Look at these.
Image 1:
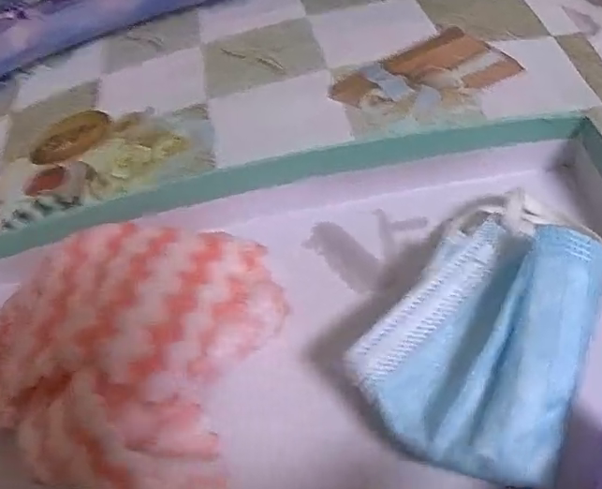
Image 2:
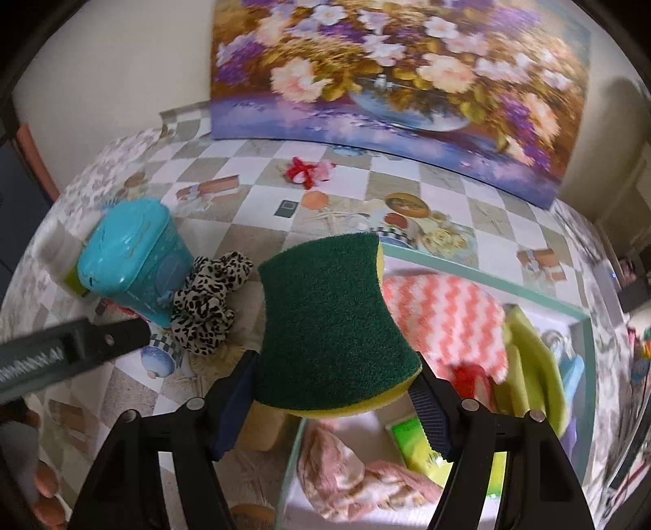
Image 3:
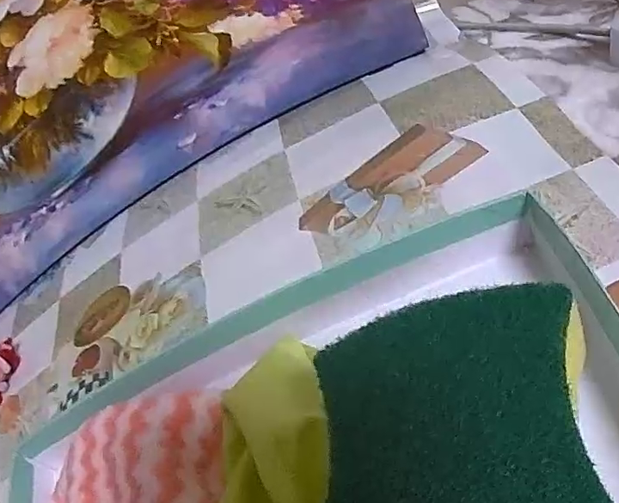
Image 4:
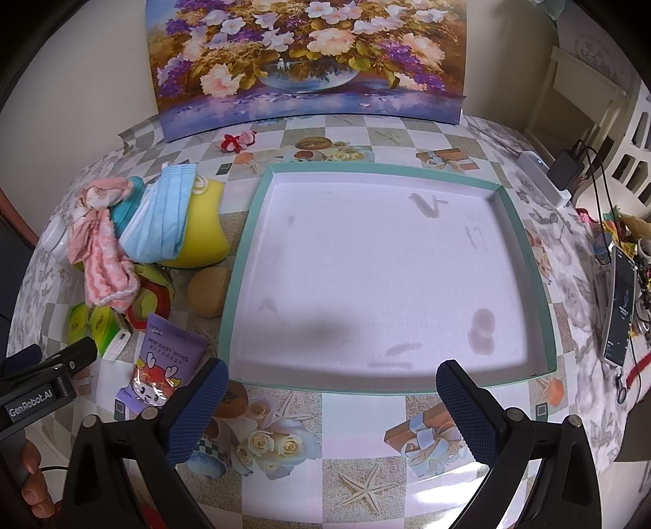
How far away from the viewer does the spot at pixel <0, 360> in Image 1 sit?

209 mm

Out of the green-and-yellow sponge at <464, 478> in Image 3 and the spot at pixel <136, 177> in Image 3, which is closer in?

The green-and-yellow sponge at <464, 478> in Image 3

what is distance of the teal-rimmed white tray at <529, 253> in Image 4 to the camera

206 mm

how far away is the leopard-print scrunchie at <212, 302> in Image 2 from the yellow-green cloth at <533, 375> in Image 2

259 mm

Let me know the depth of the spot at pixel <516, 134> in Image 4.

372 mm

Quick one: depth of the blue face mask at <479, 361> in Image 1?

170 mm

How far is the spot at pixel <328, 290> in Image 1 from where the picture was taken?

221 mm

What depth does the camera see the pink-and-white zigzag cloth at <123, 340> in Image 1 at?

162 mm

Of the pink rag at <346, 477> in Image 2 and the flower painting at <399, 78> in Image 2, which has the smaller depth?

The pink rag

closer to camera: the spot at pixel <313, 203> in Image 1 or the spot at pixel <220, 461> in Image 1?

The spot at pixel <220, 461> in Image 1

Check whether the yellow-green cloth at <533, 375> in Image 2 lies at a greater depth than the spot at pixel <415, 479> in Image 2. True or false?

True

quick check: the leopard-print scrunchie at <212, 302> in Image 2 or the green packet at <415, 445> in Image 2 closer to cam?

The green packet

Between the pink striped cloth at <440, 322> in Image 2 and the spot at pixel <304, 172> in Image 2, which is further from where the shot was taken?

The spot at pixel <304, 172> in Image 2

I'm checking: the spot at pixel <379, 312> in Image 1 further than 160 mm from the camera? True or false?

True

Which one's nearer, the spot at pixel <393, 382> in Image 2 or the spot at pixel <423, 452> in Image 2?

The spot at pixel <393, 382> in Image 2

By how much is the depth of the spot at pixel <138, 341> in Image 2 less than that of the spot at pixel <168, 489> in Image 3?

64 mm

